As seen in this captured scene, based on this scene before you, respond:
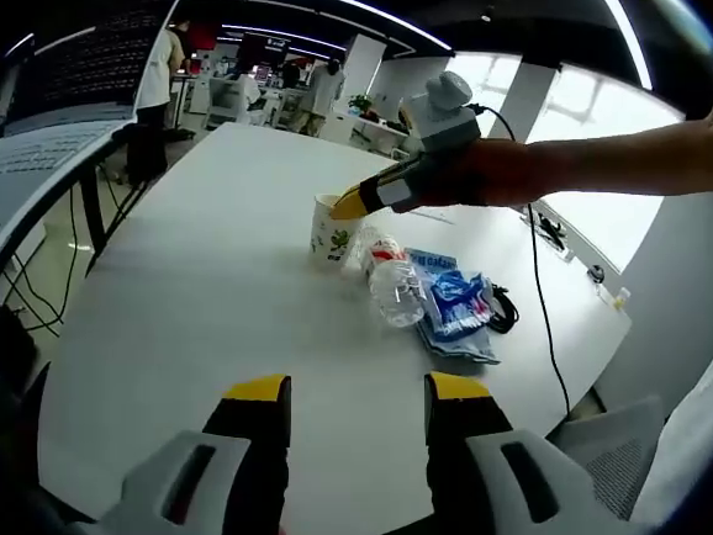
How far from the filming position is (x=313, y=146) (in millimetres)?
873

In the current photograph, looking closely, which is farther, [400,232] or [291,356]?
[400,232]

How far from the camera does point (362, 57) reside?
14.070 feet

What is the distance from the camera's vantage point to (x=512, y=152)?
0.657ft

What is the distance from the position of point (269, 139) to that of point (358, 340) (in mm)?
781

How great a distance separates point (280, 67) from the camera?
228.3cm

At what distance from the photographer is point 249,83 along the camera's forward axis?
5.825ft

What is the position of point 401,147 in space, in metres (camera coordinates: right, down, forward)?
(0.603, -1.611, 3.197)

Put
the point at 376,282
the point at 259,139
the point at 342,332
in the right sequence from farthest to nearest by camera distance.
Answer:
the point at 259,139 → the point at 376,282 → the point at 342,332

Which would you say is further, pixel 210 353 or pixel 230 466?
pixel 210 353

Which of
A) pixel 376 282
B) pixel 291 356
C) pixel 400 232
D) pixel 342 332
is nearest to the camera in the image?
pixel 291 356

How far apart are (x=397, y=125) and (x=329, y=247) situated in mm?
3661

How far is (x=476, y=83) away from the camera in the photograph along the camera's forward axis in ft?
9.668

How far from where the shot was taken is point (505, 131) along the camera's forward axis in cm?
255.8

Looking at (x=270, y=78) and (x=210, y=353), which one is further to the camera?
(x=270, y=78)

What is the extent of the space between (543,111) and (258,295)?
3.405m

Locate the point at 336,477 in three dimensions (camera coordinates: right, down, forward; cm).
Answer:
(-1.6, 16.0, 14.9)

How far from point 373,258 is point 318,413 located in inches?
7.69

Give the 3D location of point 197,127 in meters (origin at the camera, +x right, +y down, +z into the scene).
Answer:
(-2.419, -2.112, 2.994)

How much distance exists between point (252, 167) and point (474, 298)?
532mm

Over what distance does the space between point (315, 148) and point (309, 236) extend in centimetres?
58.9

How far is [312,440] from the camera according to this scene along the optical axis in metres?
0.170

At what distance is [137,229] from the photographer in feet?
0.855
